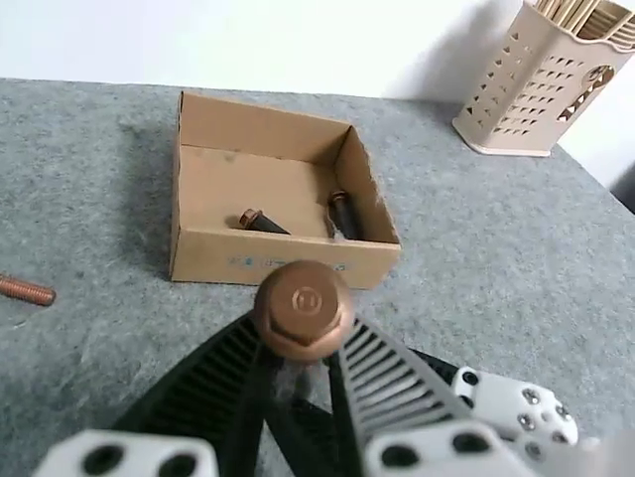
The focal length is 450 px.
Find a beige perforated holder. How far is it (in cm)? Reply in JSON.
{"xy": [537, 79], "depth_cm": 49.9}
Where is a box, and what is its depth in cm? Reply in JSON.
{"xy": [198, 248], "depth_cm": 27.7}
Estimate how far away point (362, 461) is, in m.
0.076
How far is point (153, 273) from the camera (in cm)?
29.8
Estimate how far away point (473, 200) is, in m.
0.484
